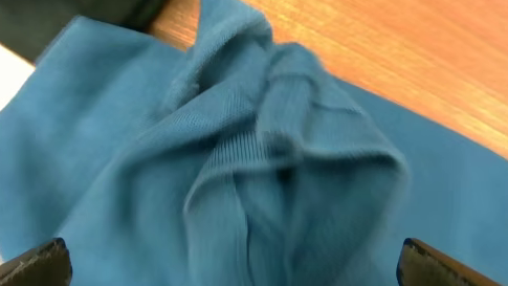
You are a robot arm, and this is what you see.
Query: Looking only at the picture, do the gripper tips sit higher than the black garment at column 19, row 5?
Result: no
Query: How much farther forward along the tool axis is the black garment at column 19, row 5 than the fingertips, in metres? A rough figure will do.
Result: 0.12
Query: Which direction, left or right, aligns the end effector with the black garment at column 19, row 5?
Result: left
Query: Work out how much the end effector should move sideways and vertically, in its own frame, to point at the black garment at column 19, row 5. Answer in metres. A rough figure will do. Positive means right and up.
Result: (-0.12, 0.06)
